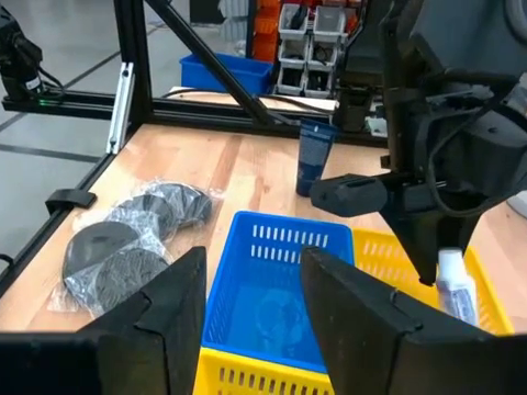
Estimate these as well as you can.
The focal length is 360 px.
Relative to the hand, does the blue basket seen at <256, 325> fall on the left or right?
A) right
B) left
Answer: A)
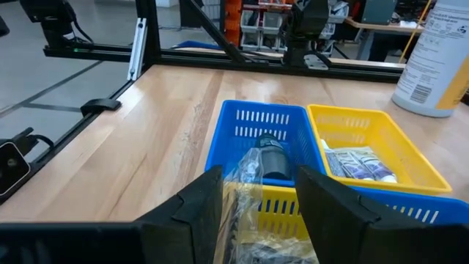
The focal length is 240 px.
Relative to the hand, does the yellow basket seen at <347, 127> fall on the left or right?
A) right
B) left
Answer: A)
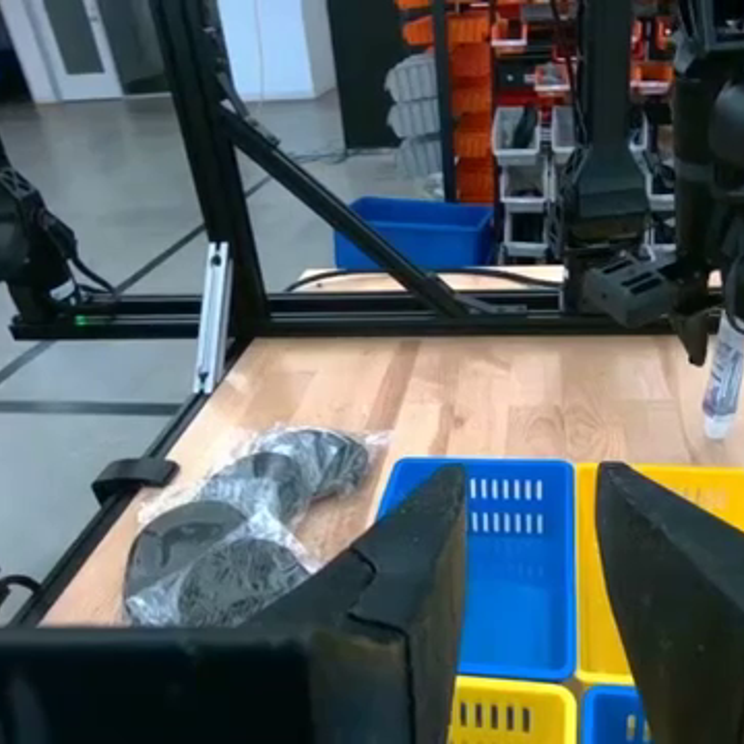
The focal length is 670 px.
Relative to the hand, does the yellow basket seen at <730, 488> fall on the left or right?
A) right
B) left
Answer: A)
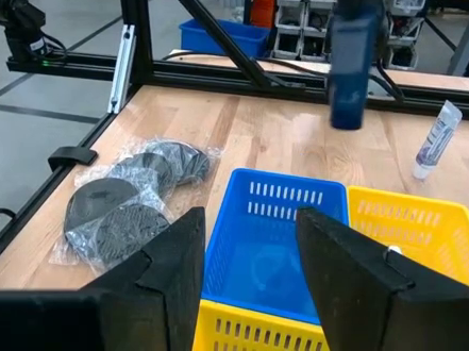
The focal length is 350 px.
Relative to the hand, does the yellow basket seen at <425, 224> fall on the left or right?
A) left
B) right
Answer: B)
